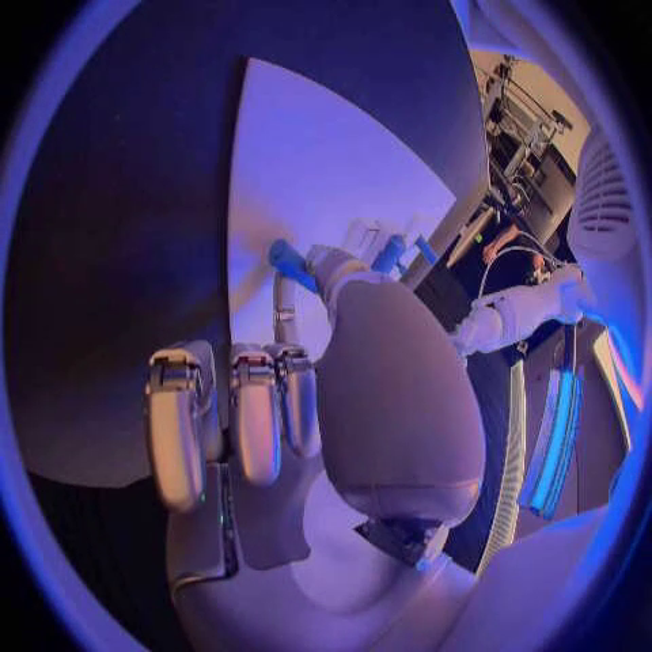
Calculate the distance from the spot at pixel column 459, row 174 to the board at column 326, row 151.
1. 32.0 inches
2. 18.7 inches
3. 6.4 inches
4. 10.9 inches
4.
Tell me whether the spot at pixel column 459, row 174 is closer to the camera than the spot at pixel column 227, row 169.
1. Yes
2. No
2.
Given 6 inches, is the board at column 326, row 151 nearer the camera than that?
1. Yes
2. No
1.
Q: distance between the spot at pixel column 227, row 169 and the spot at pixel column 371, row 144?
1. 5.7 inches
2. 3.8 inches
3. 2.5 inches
2.
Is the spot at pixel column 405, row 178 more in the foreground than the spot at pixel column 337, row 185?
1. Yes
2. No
2.
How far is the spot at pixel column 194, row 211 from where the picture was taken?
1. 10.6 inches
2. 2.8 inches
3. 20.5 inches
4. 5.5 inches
2.
